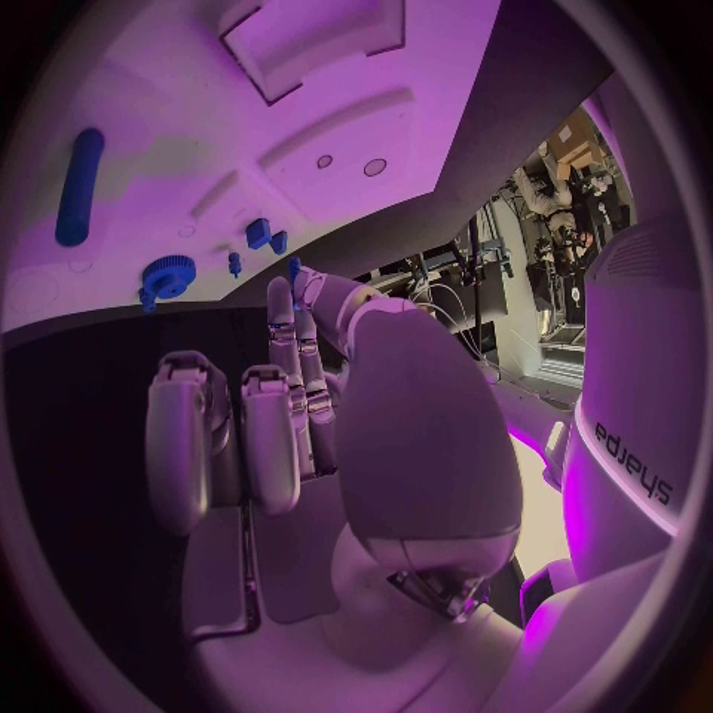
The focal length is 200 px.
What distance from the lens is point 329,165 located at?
0.13 meters

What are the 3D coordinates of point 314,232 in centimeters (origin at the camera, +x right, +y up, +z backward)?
(-4.9, 13.1, -24.2)

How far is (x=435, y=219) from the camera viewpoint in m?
0.35

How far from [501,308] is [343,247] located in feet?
4.58

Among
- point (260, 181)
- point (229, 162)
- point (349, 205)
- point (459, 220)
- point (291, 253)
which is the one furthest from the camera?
point (459, 220)

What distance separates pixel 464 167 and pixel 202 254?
32.5 cm

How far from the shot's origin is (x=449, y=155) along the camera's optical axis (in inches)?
6.47

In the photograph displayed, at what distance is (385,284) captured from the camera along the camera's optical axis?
167.2cm

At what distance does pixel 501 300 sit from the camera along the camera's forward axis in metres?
1.19

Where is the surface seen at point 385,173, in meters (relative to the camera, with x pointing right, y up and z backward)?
(0.033, 0.142, -0.160)

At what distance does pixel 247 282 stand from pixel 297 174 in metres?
0.25

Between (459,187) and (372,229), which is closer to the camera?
(459,187)

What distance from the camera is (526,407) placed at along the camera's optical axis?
12.87 inches

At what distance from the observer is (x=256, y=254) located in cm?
23.5

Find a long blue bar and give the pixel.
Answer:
(77, 186)

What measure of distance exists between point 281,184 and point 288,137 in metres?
0.04

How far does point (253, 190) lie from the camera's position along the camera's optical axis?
12.6 centimetres

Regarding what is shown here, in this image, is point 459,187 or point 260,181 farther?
point 459,187
